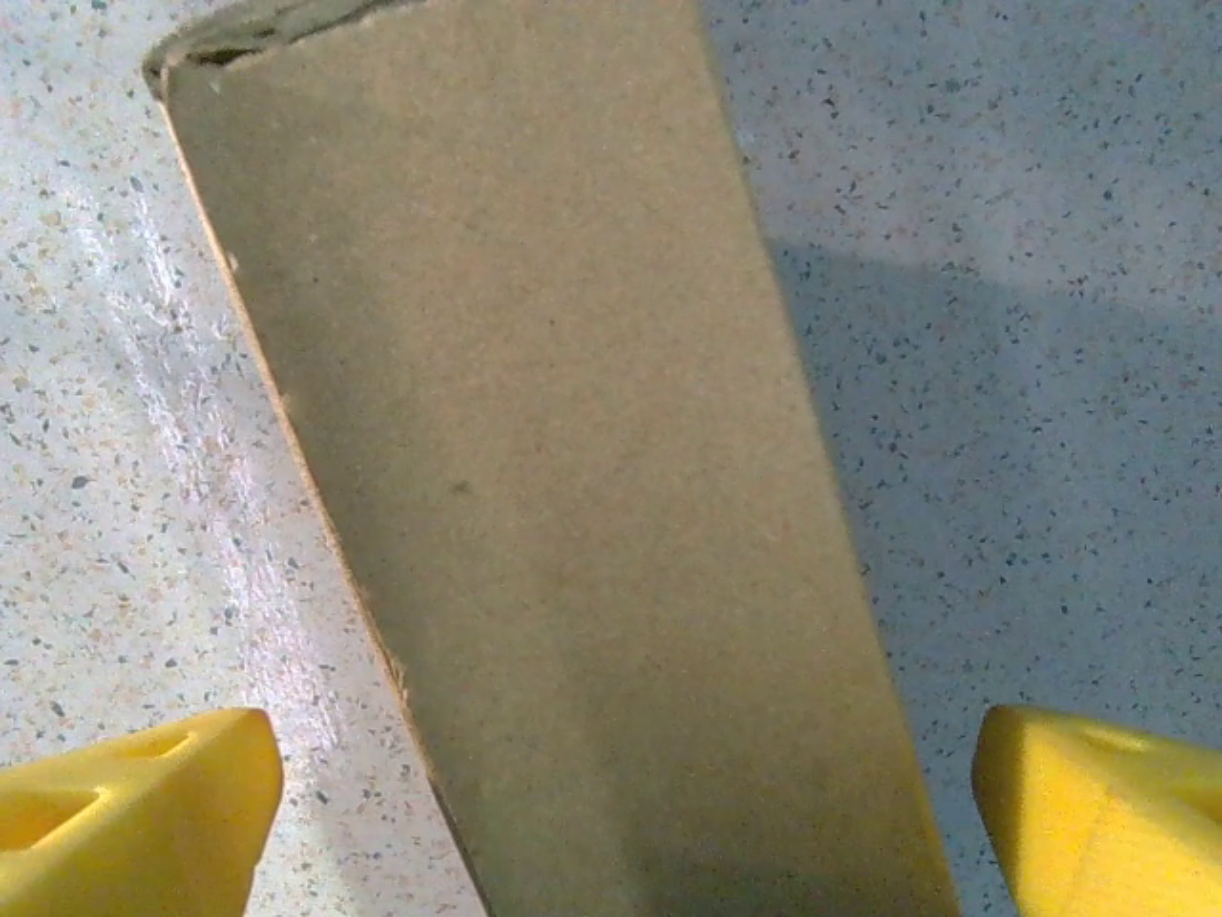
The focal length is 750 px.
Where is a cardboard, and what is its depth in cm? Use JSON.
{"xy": [482, 218], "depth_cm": 6.9}
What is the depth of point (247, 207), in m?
0.067
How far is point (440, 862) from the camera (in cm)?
25.1
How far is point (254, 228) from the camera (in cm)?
6.8
